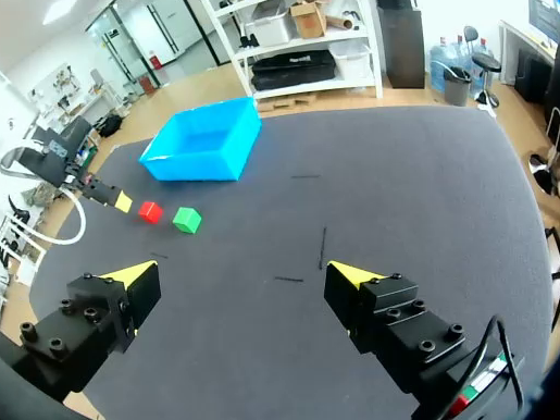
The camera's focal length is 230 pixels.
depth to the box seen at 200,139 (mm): 512
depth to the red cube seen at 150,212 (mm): 381
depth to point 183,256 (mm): 335
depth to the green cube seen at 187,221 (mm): 337
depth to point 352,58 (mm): 1366
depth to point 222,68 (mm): 3031
